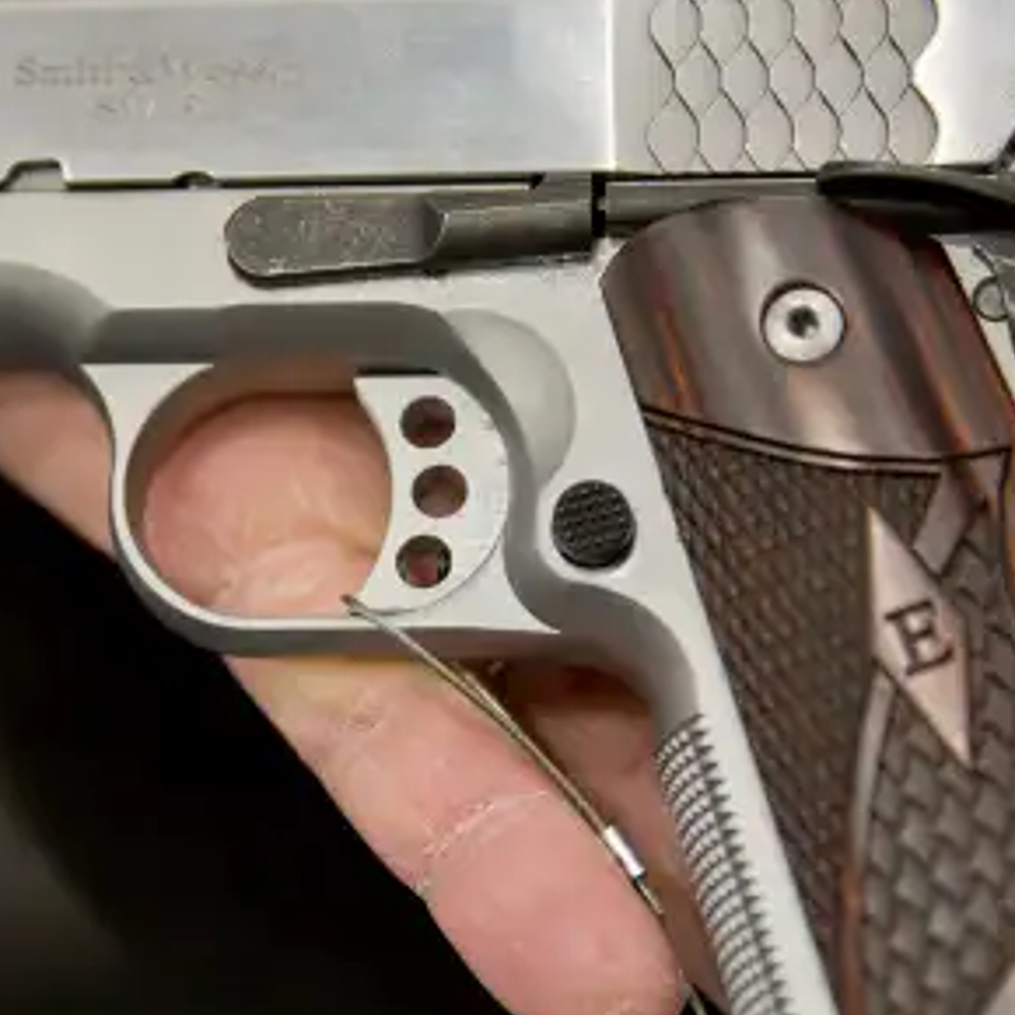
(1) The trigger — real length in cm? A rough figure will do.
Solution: 2
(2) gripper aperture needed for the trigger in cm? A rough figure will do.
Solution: 1
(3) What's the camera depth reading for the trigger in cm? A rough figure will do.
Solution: 34
